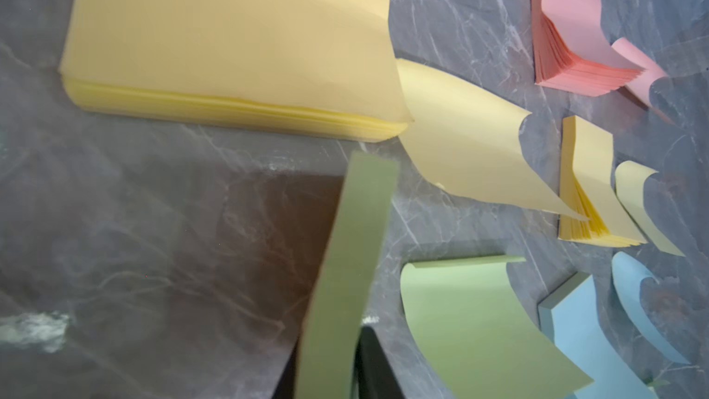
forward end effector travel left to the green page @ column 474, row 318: 4.0 cm
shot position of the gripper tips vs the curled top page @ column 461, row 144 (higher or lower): lower
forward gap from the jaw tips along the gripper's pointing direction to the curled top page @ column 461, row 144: 7.8 cm
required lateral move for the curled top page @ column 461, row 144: right
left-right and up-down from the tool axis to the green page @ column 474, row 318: 6.5 cm to the right, 4.0 cm down
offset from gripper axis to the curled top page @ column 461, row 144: 6.0 cm to the right, 2.9 cm up
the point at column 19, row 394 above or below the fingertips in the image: below
